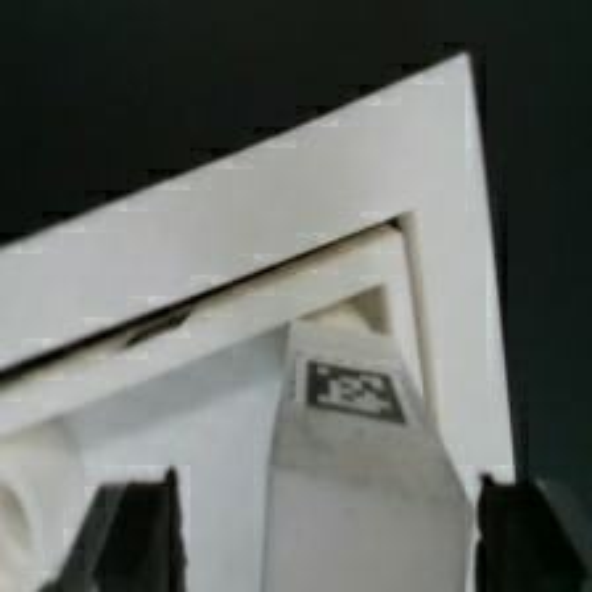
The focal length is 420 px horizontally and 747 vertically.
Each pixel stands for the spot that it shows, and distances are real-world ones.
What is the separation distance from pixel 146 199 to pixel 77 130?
0.156 feet

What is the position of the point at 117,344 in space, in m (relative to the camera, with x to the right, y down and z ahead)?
(-0.056, 0.009, 0.128)

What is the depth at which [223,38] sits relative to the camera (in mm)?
144

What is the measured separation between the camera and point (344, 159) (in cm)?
11.7

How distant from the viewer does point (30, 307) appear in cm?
12.5

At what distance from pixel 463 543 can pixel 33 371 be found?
5.07 inches

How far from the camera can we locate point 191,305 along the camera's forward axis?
0.127m

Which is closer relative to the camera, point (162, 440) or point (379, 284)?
point (379, 284)

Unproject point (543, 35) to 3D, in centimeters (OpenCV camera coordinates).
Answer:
(8.1, -4.8, 14.0)

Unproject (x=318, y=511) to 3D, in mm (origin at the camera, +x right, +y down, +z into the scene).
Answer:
(3, 20, 66)

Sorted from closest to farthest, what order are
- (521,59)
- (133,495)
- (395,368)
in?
(133,495), (395,368), (521,59)

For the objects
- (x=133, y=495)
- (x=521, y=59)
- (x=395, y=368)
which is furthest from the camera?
(x=521, y=59)

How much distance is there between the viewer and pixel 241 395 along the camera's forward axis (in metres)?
0.153

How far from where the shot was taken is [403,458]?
7.4 centimetres

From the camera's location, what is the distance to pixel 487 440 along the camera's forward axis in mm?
123

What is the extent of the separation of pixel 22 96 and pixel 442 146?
0.467 ft

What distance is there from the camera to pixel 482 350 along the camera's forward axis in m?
0.121

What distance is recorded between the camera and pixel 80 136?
5.84 inches

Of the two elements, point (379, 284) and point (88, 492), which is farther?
point (88, 492)

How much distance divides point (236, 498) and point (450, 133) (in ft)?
0.340

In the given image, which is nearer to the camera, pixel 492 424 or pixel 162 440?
pixel 492 424

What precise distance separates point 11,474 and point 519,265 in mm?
176

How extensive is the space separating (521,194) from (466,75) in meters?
0.046
